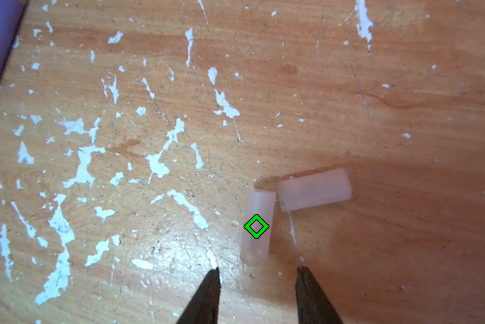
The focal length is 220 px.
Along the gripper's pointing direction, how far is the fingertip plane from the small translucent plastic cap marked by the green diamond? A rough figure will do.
0.03 m
